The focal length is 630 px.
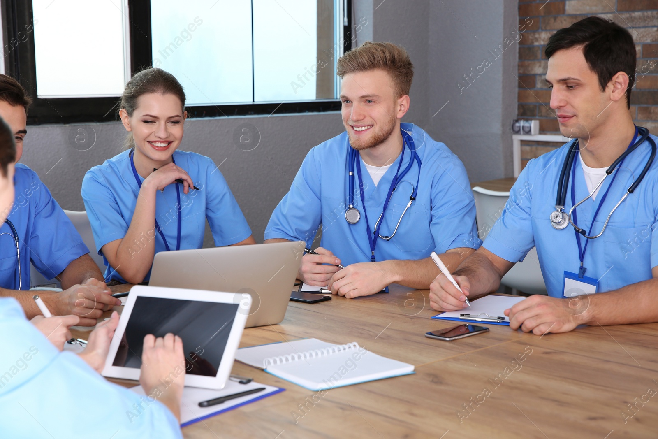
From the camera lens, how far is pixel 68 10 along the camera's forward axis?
2.81 metres

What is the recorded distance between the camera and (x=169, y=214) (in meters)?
2.28

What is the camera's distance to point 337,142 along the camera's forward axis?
7.90ft

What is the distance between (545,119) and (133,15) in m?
2.55

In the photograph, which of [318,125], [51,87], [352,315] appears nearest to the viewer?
[352,315]

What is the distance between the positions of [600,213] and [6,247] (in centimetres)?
176

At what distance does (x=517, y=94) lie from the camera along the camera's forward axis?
4129mm

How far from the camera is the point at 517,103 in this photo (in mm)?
4145

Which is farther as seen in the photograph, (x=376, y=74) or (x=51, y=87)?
(x=51, y=87)

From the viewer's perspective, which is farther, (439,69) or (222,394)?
(439,69)

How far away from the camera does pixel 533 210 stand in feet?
6.42

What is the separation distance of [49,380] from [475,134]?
3.79 meters

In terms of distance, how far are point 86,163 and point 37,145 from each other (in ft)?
0.73

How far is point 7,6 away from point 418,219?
6.23ft

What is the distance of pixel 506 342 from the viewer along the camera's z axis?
138cm

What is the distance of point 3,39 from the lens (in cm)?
258

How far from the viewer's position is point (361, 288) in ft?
5.88

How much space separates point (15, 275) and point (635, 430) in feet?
5.75

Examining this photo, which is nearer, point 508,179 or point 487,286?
point 487,286

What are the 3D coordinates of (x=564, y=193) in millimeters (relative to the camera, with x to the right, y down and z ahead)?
(695, -77, 1854)

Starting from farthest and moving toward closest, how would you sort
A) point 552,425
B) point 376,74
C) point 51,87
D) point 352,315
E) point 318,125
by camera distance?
1. point 318,125
2. point 51,87
3. point 376,74
4. point 352,315
5. point 552,425

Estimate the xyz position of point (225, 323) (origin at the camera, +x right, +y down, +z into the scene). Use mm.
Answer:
(-189, 191, 1153)

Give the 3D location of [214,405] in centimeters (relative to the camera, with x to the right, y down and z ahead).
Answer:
(-19, 31, 106)
